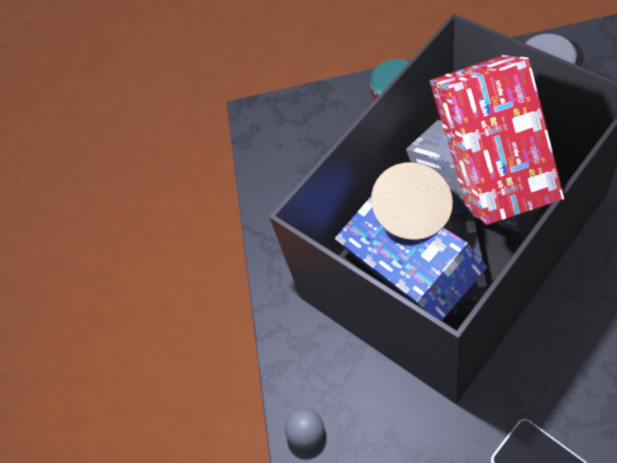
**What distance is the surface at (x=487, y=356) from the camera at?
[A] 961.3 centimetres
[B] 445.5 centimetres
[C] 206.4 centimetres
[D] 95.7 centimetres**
D

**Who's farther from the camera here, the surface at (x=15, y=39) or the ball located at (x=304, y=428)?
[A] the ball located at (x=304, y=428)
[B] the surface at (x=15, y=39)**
B

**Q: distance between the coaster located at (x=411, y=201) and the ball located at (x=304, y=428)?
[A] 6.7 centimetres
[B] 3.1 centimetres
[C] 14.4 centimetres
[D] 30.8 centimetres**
D

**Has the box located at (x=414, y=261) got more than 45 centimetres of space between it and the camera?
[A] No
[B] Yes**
B

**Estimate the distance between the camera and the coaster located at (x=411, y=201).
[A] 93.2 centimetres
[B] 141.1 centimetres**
A

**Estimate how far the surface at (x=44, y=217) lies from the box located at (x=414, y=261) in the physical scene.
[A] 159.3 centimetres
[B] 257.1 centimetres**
A

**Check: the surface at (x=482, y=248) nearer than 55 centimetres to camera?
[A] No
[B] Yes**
A

